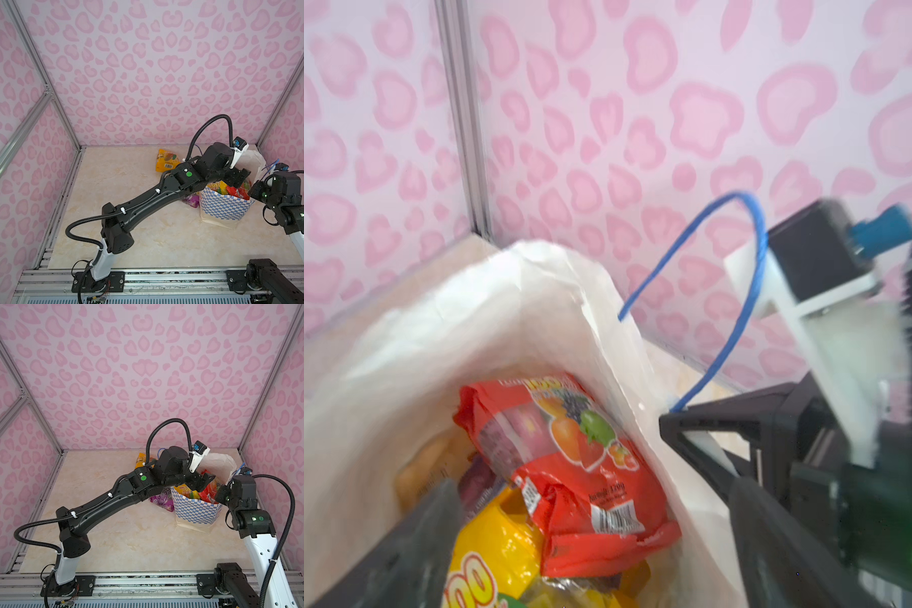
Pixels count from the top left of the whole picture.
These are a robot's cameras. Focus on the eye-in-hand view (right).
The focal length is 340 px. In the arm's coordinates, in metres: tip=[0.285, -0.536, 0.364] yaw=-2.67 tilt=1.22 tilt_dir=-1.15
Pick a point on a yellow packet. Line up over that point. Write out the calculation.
Yellow packet: at (489, 558)
Spot straight below the gripper: (555, 581)
Gap right in the image ≈ -0.042 m
Gap up in the image ≈ 0.012 m
Image right, in the arm's axes = (cos(yaw), sin(yaw)) = (cos(-2.67), sin(-2.67)) = (-0.891, -0.454)
Image up, in the arm's axes = (-sin(yaw), cos(yaw)) = (0.454, -0.891)
Move = gap right × image right + gap up × image up = -0.042 × (-0.891, -0.454) + 0.012 × (0.454, -0.891) = (0.043, 0.008) m
Goal = tip + move = (0.285, -0.536) + (0.043, 0.008) = (0.328, -0.528) m
Length of the move = √(0.043² + 0.008²) = 0.044 m
Lined up before moving (within 0.02 m)? 0.044 ≥ 0.02, so no
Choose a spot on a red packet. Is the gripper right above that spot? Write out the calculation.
Red packet: at (572, 462)
Spot straight below the gripper: (555, 581)
Gap right in the image ≈ 0.008 m
Gap up in the image ≈ 0.064 m
Image right, in the arm's axes = (cos(yaw), sin(yaw)) = (cos(-2.67), sin(-2.67)) = (-0.891, -0.454)
Image up, in the arm's axes = (-sin(yaw), cos(yaw)) = (0.454, -0.891)
Move = gap right × image right + gap up × image up = 0.008 × (-0.891, -0.454) + 0.064 × (0.454, -0.891) = (0.022, -0.061) m
Goal = tip + move = (0.285, -0.536) + (0.022, -0.061) = (0.307, -0.597) m
Length of the move = √(0.022² + (-0.061)²) = 0.065 m
Lined up (within 0.02 m)? 0.065 ≥ 0.02, so no
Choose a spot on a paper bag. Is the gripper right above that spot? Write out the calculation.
Paper bag: at (435, 337)
Spot straight below the gripper: (555, 581)
Gap right in the image ≈ -0.099 m
Gap up in the image ≈ 0.129 m
Image right, in the arm's axes = (cos(yaw), sin(yaw)) = (cos(-2.67), sin(-2.67)) = (-0.891, -0.454)
Image up, in the arm's axes = (-sin(yaw), cos(yaw)) = (0.454, -0.891)
Move = gap right × image right + gap up × image up = -0.099 × (-0.891, -0.454) + 0.129 × (0.454, -0.891) = (0.147, -0.070) m
Goal = tip + move = (0.285, -0.536) + (0.147, -0.070) = (0.432, -0.606) m
Length of the move = √(0.147² + (-0.070)²) = 0.163 m
Lined up (within 0.02 m)? 0.163 ≥ 0.02, so no
